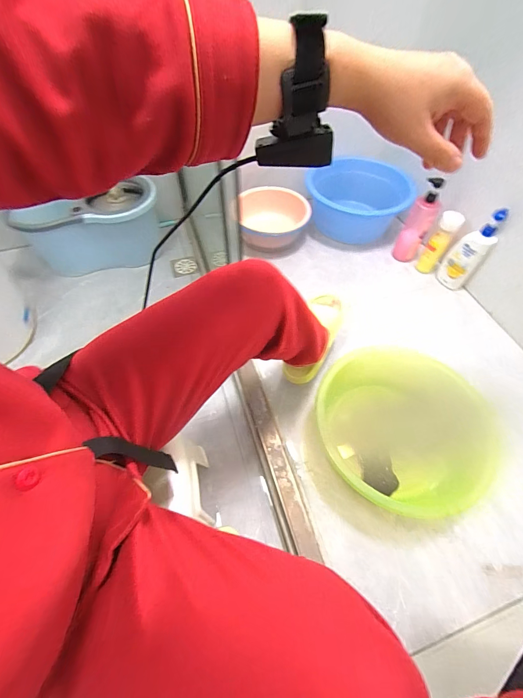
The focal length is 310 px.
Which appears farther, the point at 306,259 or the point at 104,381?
the point at 306,259

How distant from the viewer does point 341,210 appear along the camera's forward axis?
1.129 meters

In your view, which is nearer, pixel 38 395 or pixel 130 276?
pixel 38 395

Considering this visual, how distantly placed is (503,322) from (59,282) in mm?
1491

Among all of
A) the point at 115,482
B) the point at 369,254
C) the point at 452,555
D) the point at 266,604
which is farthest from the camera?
the point at 369,254

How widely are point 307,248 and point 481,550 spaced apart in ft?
3.265

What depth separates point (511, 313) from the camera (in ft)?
3.153

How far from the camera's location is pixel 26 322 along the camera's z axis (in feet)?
2.950

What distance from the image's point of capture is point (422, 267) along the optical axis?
3.538 ft

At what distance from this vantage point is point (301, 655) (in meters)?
0.225

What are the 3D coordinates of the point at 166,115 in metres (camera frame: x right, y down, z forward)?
(-0.064, -0.159, 0.208)

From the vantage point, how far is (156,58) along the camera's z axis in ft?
0.606

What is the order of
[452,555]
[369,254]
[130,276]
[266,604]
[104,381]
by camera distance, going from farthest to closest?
[369,254] → [130,276] → [452,555] → [104,381] → [266,604]

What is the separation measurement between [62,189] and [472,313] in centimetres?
112.7

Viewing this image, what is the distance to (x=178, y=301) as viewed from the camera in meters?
0.393

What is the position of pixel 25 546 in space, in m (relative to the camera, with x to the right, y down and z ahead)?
(-0.154, 0.129, 0.199)

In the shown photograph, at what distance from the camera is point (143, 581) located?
0.275 m

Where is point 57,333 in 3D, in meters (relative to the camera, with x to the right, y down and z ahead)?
(-0.634, -0.047, 0.950)

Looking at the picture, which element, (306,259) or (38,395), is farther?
(306,259)

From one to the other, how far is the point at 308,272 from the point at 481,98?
850 millimetres

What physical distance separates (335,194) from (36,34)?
129.7 cm

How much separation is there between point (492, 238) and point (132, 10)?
1028 mm

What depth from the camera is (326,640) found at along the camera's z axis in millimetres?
234
